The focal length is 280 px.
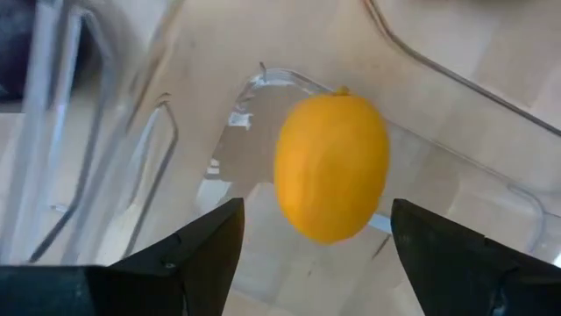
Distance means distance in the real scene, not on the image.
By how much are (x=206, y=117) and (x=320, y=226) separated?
9.1 cm

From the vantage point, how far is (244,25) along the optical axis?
16.2 cm

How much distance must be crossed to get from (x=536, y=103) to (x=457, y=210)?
0.288ft

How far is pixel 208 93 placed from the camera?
16.7cm

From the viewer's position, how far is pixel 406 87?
0.583ft

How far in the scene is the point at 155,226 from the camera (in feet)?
0.586

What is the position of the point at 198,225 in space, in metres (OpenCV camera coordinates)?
(-0.025, 0.019, 0.083)

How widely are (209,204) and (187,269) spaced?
114 mm

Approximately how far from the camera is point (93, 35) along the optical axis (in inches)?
6.13

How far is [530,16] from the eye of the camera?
176 mm

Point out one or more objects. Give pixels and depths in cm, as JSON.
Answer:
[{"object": "round yellow toy lemon", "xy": [333, 167], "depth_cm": 13.6}]

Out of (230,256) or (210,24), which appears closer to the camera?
(230,256)

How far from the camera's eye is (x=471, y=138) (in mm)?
188

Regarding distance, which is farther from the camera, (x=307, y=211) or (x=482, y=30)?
(x=482, y=30)

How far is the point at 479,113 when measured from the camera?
18.5cm

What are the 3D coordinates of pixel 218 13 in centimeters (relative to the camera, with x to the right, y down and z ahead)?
(-3.7, -8.4, 16.0)

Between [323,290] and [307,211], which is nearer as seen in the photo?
[307,211]

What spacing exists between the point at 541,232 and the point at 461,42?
5.93 inches
